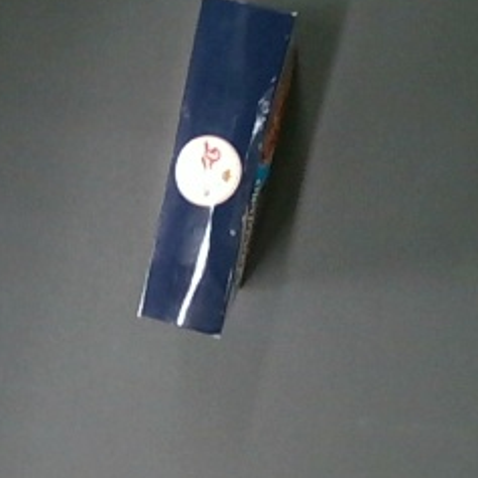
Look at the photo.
the blue box near [243, 47] actual length: 14 cm
the blue box near [243, 47] grip opening: 4 cm
range to the blue box near [243, 47]: 33 cm
